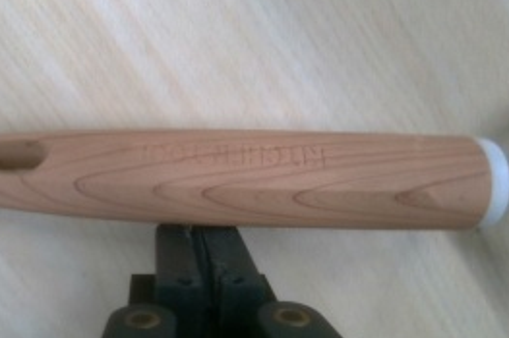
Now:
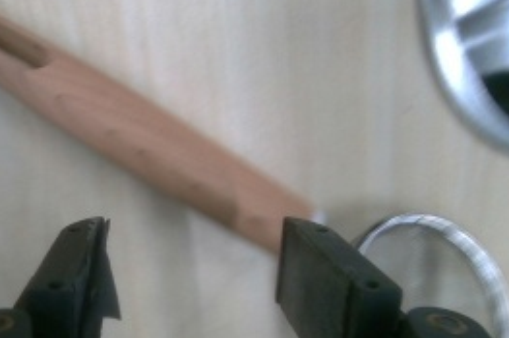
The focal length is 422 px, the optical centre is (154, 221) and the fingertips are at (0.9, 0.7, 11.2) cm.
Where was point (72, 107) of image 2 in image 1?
[97, 185]
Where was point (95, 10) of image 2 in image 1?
[93, 61]
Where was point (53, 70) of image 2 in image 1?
[55, 158]
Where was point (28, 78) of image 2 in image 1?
[32, 183]
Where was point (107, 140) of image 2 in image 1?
[155, 199]
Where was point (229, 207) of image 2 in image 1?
[354, 198]
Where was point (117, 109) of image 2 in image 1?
[150, 158]
